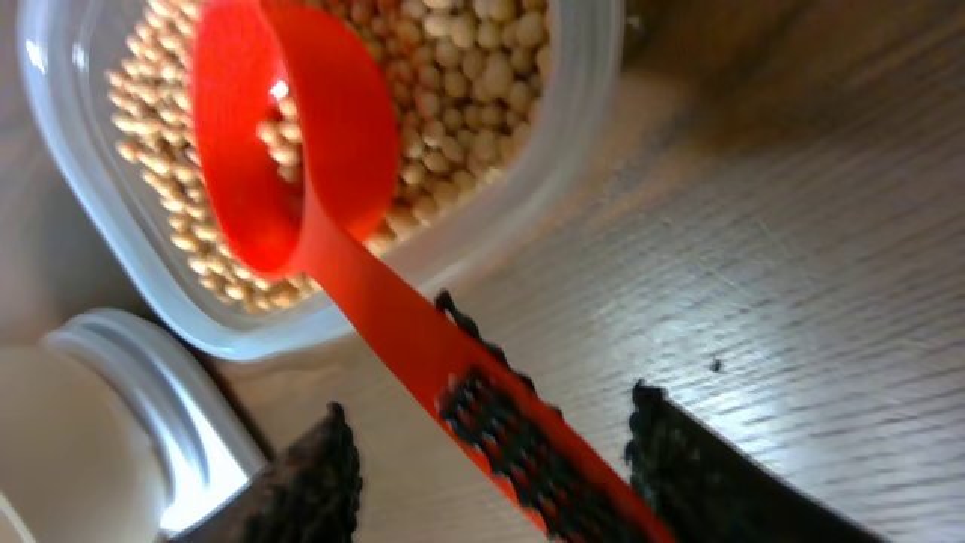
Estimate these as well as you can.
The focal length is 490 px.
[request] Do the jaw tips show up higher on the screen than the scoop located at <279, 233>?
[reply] no
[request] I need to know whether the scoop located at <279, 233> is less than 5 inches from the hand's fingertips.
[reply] yes
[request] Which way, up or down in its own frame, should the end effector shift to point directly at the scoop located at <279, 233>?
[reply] up
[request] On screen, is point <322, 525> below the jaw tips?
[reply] yes
